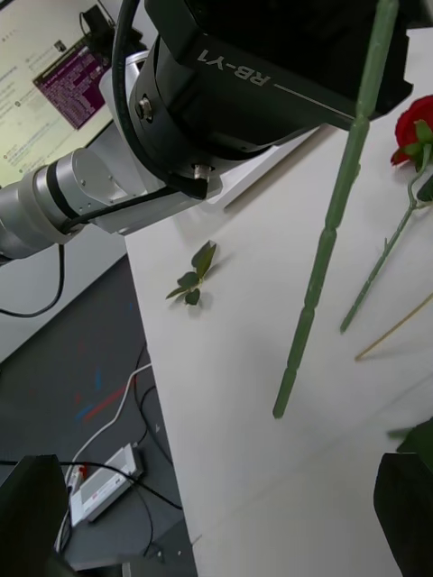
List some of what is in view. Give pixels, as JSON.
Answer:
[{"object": "held stem", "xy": [335, 213]}]

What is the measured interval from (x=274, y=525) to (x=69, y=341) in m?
2.343

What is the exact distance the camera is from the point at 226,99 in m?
0.159

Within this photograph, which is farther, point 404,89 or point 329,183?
point 329,183

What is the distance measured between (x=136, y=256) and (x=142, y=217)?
0.520 metres

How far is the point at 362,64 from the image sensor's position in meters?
0.146

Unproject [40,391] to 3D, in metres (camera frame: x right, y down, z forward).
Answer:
(-1.096, 0.653, 2.249)

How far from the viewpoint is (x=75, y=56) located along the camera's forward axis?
175.3 centimetres

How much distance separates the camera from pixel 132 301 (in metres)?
2.227

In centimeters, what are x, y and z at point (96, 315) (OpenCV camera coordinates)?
(-78.7, 17.3, 241.1)

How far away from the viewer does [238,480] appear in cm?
35.0

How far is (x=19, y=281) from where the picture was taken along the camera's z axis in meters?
2.506

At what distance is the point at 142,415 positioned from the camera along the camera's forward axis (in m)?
1.584

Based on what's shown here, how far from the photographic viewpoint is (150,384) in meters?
1.674

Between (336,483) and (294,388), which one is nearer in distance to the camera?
(336,483)

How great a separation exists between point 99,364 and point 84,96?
1.449 metres

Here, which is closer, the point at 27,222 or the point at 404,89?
the point at 404,89

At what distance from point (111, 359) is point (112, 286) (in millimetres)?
692
